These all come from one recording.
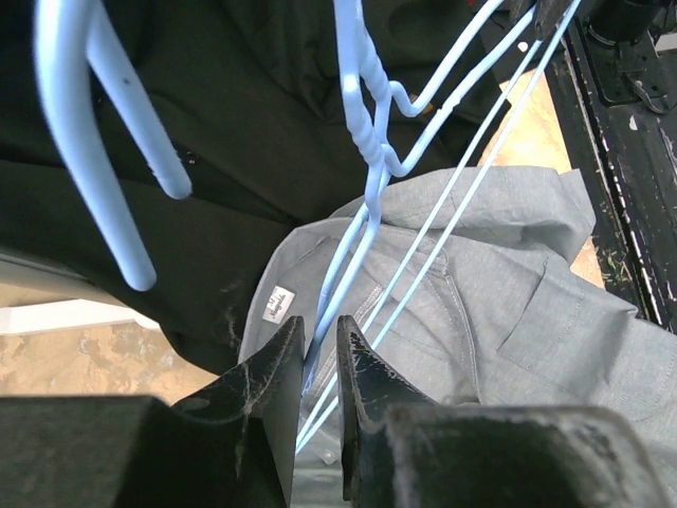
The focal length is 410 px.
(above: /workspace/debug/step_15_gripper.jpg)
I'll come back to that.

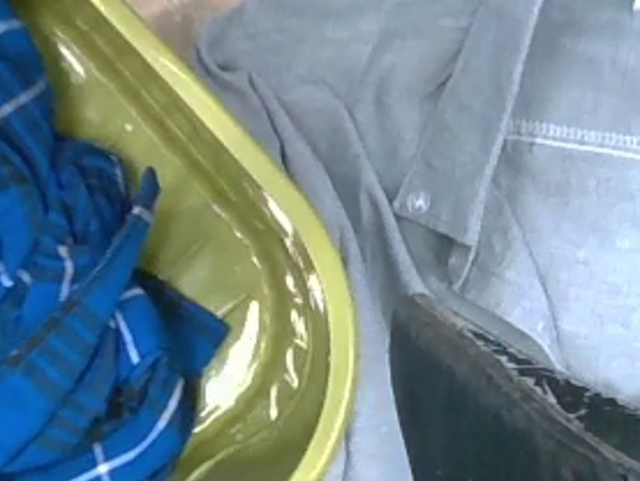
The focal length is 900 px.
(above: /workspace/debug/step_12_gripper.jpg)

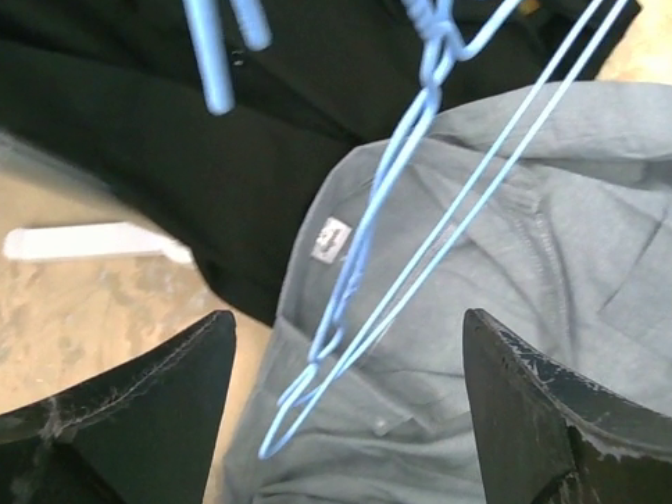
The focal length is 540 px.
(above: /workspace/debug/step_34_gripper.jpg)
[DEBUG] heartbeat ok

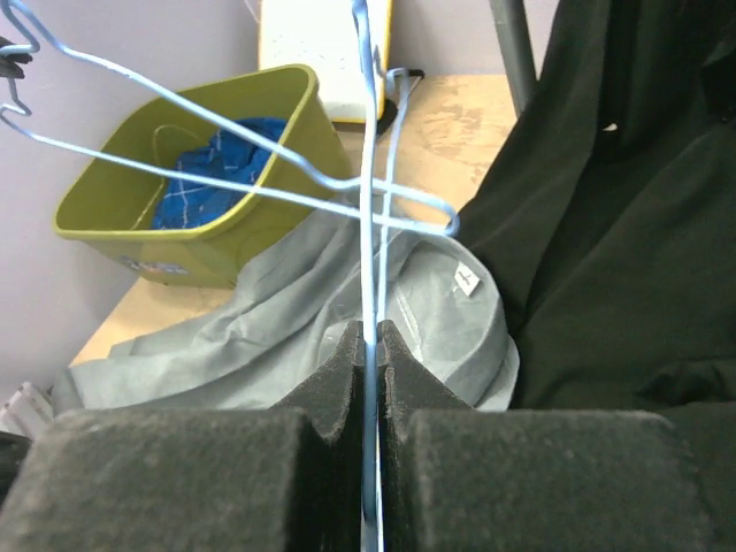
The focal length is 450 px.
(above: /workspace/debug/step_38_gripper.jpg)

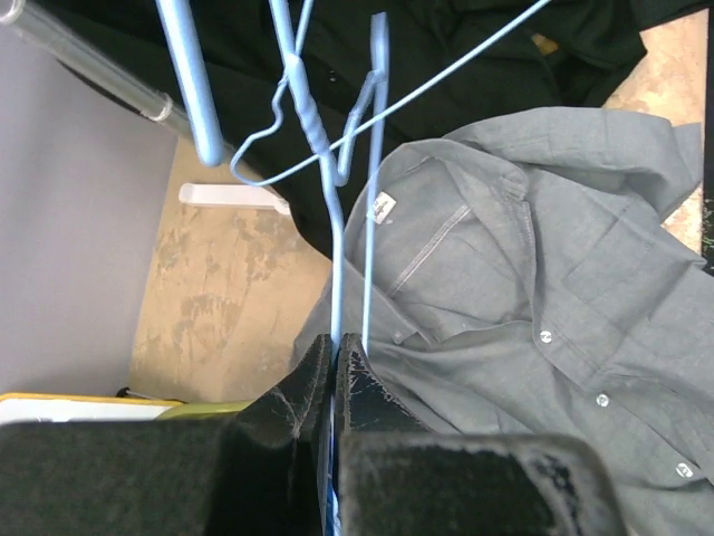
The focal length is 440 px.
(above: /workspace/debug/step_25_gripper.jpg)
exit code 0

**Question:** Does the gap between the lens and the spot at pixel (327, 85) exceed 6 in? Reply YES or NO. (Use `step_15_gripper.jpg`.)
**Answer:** YES.

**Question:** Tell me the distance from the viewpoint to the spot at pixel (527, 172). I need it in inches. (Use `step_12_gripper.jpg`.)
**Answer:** The camera is separated from the spot at pixel (527, 172) by 17.2 in.

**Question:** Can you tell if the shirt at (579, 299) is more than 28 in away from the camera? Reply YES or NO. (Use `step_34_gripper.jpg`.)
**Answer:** NO.

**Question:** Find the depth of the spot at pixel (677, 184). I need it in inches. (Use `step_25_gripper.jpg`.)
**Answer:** In camera coordinates, the spot at pixel (677, 184) has a depth of 15.6 in.

